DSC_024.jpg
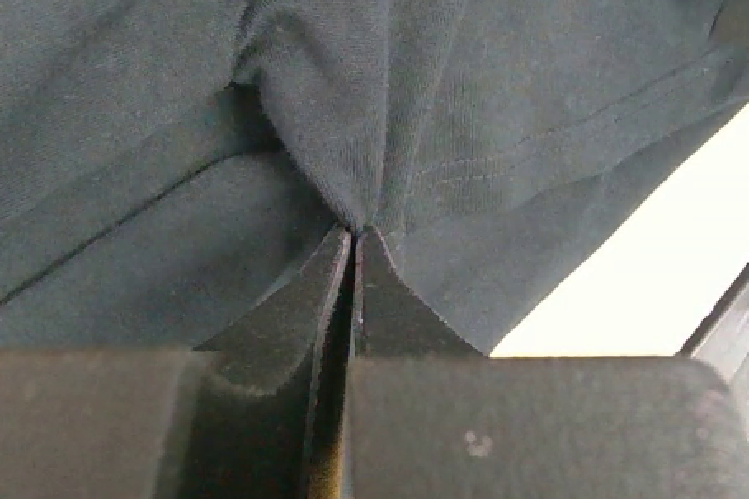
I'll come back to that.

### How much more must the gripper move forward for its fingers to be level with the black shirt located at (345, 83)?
about 1.9 cm

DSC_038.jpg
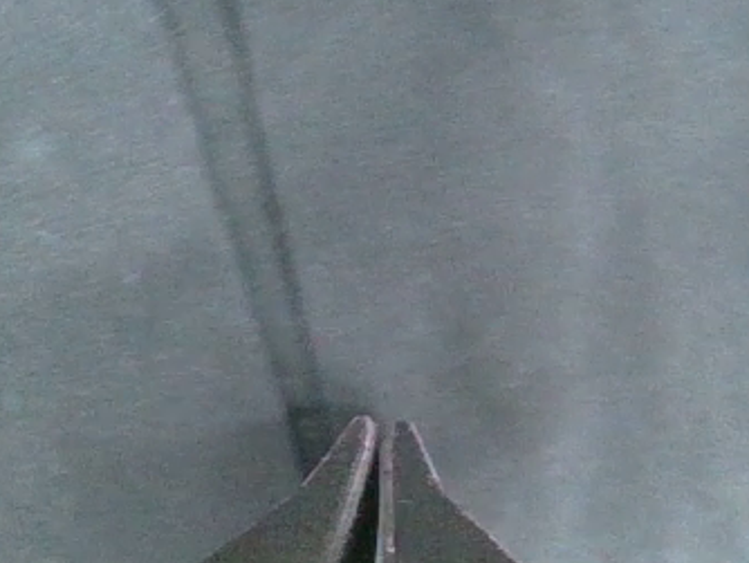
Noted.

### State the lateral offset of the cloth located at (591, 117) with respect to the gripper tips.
right by 3.8 cm

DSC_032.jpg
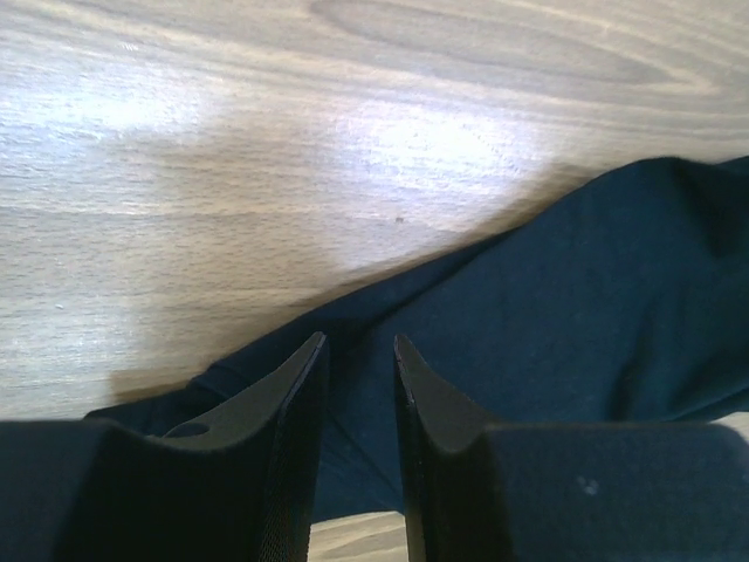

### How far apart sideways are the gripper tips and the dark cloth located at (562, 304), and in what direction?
right by 8.6 cm

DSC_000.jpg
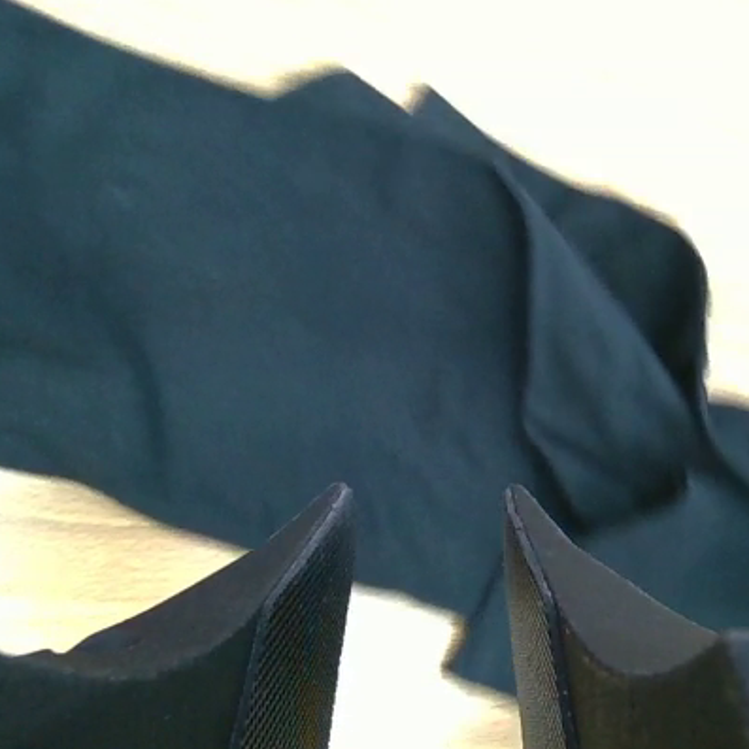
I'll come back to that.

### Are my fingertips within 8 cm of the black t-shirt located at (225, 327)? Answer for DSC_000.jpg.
no

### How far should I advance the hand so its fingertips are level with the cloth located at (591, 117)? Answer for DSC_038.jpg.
about 5.1 cm

